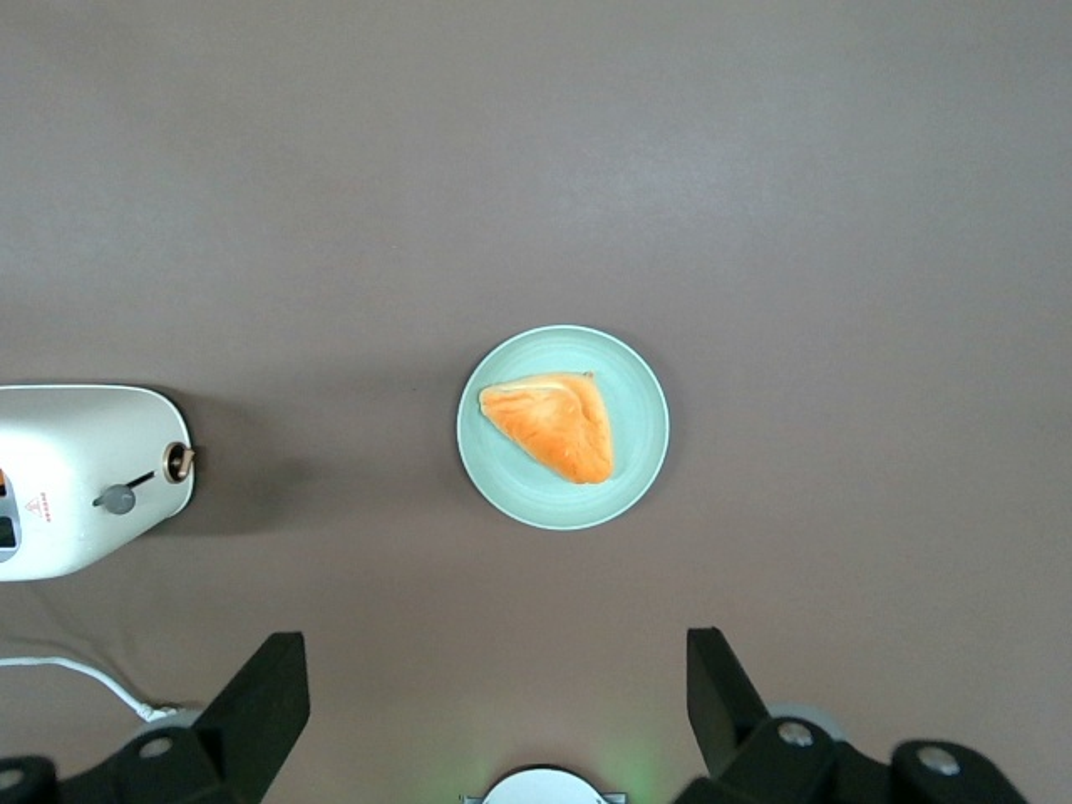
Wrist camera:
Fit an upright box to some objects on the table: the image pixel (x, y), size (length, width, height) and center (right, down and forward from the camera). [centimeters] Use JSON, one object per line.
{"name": "light green plate", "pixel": [515, 484], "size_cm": [19.9, 19.5, 1.6], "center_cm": [2.7, 2.6, 62.7]}

